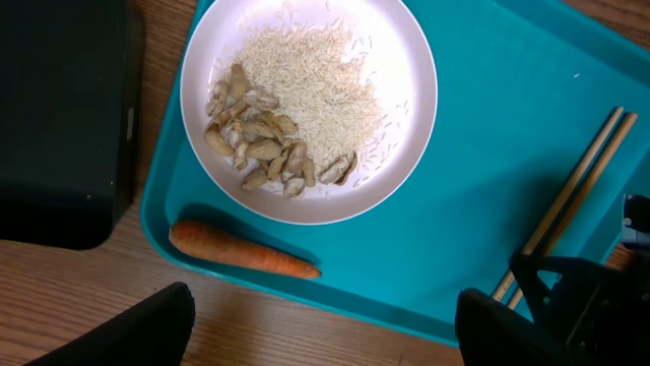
To move the carrot toward the middle of the image, do I slide it right or left? right
I want to add a text label beside the carrot on its side away from the gripper. Should it go to the right or left of the carrot? left
